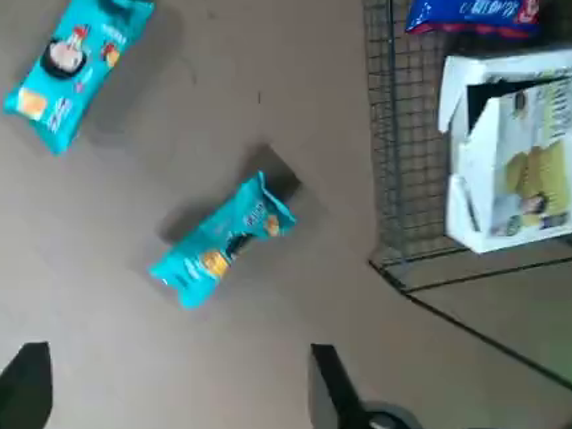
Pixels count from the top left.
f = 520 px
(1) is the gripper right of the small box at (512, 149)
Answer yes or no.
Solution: No.
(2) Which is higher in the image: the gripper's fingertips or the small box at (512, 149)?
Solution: The small box at (512, 149).
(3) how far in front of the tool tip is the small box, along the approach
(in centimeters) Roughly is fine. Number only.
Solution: 24
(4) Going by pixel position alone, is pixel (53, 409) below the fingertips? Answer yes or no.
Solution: Yes.
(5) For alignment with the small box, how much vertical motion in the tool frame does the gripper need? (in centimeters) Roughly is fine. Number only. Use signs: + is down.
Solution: -5
